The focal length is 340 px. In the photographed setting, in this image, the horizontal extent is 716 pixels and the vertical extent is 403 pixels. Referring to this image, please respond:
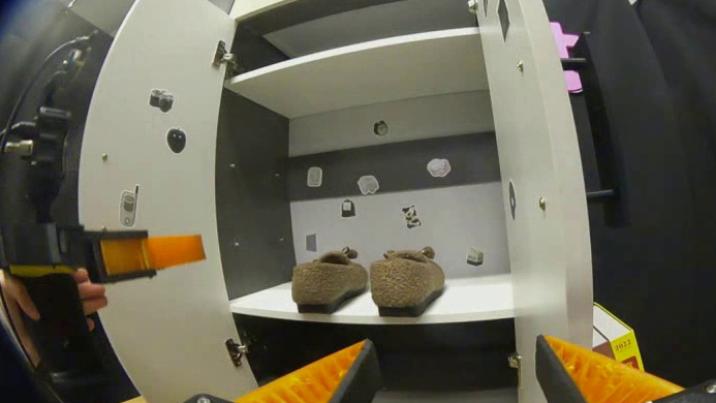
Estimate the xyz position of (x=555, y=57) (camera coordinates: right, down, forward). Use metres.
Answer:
(0.106, -0.094, 0.145)

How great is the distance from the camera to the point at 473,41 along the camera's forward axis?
0.456m

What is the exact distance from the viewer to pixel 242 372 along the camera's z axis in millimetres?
505

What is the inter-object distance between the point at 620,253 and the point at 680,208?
222mm

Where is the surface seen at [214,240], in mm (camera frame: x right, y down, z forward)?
(-251, 75, 528)

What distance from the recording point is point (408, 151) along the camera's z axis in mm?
722

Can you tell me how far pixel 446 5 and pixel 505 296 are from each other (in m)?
0.625

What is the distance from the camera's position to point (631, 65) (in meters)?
0.589

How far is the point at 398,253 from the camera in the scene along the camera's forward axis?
19.00 inches

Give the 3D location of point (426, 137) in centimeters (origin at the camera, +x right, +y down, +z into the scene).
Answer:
(14.8, -16.0, 70.8)

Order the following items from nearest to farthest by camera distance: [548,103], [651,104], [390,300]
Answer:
[548,103], [390,300], [651,104]

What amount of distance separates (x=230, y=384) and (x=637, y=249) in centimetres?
95.1

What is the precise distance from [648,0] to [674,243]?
0.843m

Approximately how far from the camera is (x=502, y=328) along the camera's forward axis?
1.973 ft

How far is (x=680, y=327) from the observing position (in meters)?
0.503

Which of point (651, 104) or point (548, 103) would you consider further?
point (651, 104)

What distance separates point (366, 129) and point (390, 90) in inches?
5.01

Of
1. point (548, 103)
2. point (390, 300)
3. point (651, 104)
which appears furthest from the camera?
point (651, 104)

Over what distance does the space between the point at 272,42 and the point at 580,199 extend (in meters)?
0.749

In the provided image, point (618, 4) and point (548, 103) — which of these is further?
point (618, 4)

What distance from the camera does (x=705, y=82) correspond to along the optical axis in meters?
0.411

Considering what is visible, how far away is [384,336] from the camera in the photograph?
69.9 centimetres
